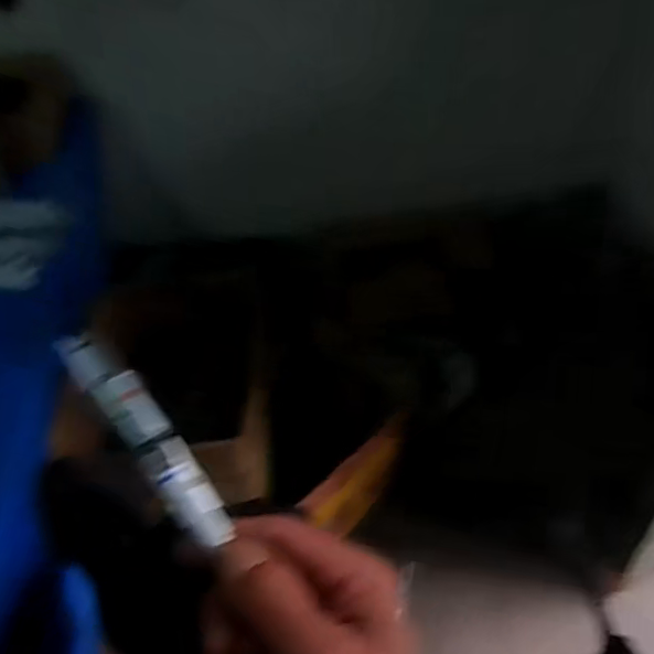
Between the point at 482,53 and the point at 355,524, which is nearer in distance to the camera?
the point at 355,524

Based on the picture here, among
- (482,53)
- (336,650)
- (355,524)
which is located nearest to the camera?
(336,650)

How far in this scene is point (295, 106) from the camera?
1374 millimetres

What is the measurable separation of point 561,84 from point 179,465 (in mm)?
1311

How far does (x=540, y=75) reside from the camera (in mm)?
1336

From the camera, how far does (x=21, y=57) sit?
1150 millimetres

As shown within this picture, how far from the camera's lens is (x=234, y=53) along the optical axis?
4.339ft

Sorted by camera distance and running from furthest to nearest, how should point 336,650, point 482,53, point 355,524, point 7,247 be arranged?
point 482,53 → point 355,524 → point 7,247 → point 336,650

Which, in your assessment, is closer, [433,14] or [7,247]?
[7,247]

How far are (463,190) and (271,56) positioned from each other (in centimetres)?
47.0

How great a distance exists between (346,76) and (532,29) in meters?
0.368

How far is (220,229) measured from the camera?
140.2 cm

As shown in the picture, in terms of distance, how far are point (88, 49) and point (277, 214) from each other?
459 millimetres

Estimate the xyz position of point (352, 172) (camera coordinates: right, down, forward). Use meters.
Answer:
(0.054, -0.322, 1.394)

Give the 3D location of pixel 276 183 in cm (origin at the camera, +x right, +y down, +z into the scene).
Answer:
(-10.8, -30.1, 140.5)

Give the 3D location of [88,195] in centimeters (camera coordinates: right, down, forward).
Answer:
(-44.9, -24.3, 124.1)

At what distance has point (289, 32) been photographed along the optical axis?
132.3cm

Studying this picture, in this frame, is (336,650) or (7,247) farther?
(7,247)

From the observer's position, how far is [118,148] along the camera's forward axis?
1304 millimetres

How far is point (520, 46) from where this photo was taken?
1.315 meters

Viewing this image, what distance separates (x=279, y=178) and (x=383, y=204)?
228mm

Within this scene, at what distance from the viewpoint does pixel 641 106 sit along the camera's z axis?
1.337 m

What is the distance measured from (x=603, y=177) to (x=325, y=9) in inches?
26.38
